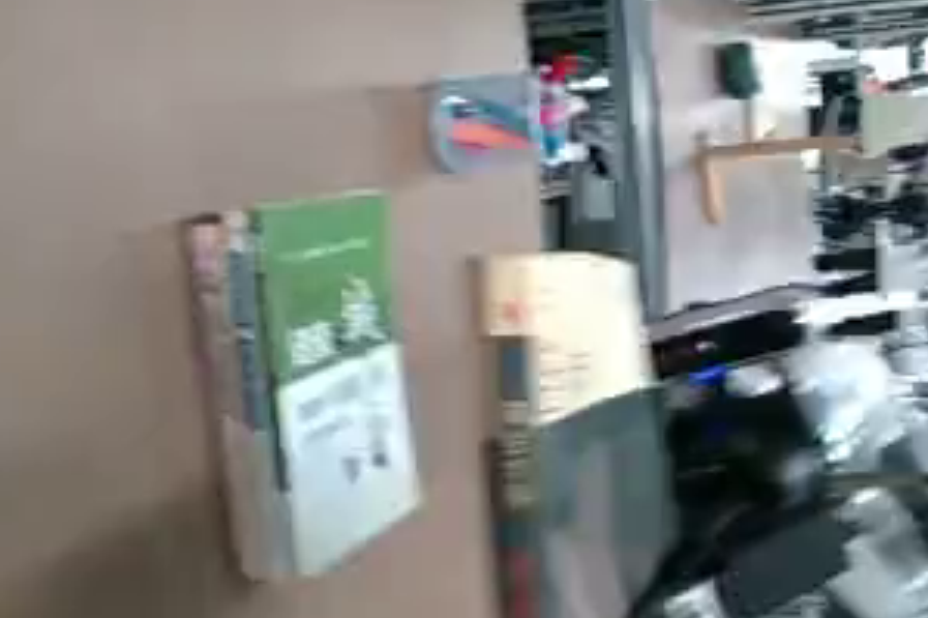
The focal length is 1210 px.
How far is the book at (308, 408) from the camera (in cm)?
78.8
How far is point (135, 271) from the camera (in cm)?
67.9
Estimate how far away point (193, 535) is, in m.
0.728
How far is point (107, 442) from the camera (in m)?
0.652
